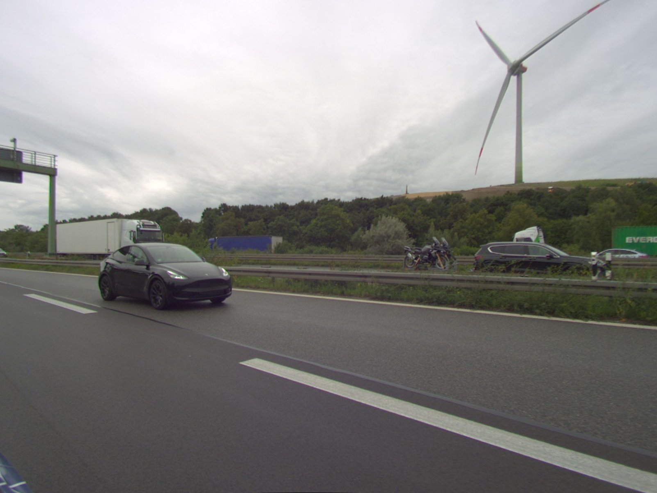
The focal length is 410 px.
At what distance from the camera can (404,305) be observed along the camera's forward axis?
10367mm

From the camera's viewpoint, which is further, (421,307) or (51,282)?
(51,282)

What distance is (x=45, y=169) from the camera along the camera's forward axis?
97.4ft

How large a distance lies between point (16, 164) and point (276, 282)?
25.1 m

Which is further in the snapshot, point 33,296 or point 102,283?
point 33,296

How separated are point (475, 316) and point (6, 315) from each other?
34.5 feet

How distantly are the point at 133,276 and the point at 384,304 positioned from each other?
6.77 metres

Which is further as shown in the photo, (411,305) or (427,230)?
(427,230)

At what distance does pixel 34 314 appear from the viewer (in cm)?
912

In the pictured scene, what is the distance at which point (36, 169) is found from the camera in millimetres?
28796

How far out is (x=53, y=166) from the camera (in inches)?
1168

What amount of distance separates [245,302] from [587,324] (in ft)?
25.5

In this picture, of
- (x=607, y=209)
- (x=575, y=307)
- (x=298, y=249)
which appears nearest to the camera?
(x=575, y=307)

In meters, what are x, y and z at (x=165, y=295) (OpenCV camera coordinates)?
(-4.87, 1.42, 12.00)

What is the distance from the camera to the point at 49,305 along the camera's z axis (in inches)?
414

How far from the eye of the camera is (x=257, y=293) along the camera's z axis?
13425 mm

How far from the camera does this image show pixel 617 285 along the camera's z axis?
8.51 meters

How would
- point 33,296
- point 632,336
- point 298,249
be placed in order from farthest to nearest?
point 298,249 > point 33,296 > point 632,336

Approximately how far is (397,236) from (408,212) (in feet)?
153

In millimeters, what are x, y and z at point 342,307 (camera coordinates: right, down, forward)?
(331, 1455, 10043)

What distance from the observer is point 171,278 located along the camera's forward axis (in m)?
11.3

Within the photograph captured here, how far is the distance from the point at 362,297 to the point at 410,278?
1468mm

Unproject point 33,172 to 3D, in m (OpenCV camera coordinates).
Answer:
(-21.34, -5.22, 28.63)
